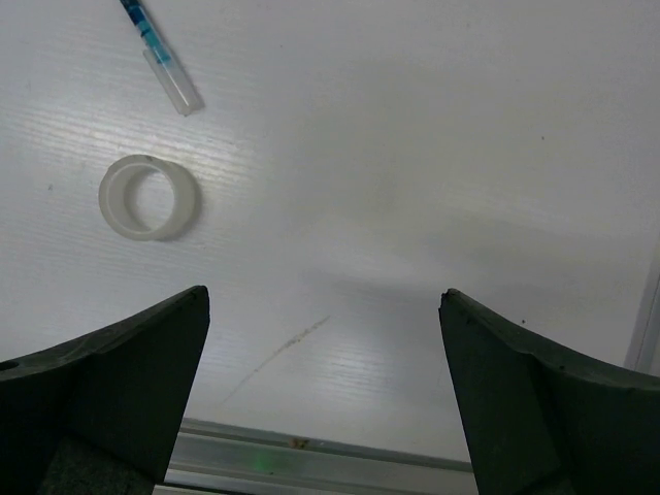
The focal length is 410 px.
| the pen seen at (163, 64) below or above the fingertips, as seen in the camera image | above |
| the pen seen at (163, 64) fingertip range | 18.8 cm |
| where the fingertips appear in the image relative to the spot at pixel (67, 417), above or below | above |
